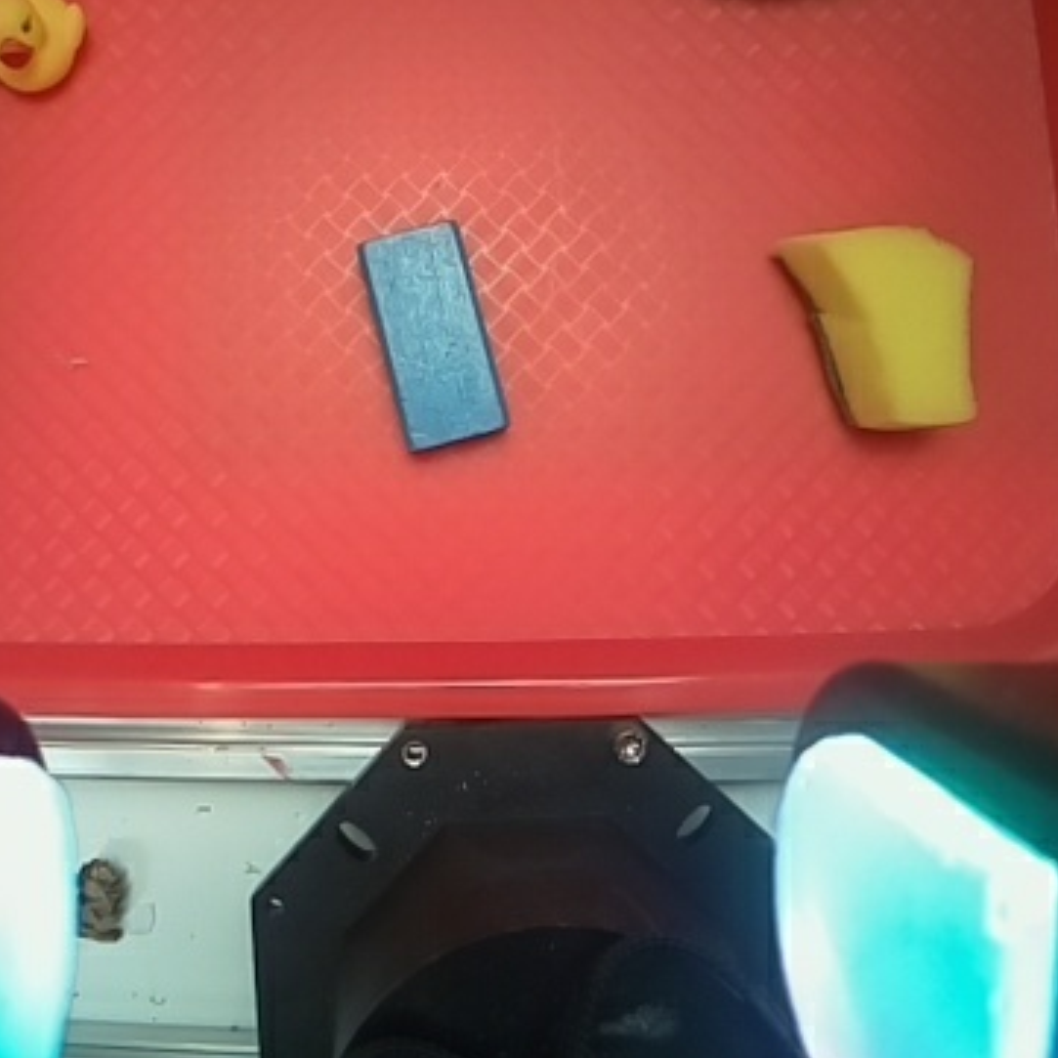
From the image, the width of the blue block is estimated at 1 inch.
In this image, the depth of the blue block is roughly 11 inches.
